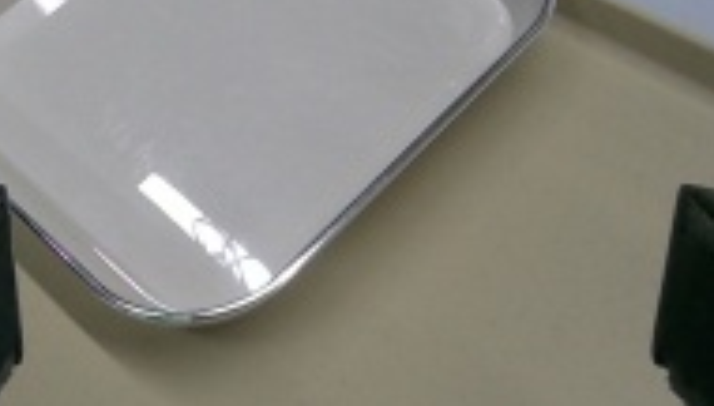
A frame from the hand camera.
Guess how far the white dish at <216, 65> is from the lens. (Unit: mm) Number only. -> 235
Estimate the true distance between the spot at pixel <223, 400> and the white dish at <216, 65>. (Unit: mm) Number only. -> 101
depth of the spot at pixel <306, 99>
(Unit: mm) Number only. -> 226
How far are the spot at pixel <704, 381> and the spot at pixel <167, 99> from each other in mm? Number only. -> 171
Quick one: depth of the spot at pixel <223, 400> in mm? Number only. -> 180
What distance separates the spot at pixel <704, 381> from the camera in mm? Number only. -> 93
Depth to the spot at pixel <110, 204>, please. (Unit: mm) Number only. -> 211
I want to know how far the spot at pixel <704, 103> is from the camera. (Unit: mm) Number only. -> 217
